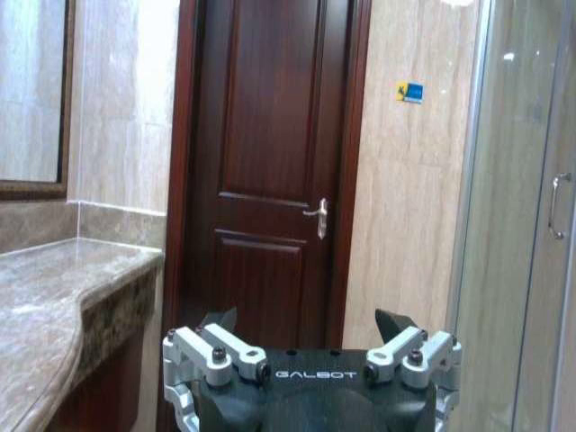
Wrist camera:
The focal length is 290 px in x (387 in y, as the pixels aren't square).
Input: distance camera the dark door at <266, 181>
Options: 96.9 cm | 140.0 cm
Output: 140.0 cm
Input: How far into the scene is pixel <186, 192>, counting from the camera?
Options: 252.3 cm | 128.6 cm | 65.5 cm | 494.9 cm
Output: 128.6 cm
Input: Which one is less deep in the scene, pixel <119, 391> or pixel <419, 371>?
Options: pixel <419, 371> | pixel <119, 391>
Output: pixel <419, 371>
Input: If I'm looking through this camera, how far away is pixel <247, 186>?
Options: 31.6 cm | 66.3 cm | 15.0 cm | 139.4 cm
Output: 139.4 cm
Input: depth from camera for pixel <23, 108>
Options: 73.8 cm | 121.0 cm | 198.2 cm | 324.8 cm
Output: 121.0 cm
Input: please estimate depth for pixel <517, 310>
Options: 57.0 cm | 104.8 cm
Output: 104.8 cm
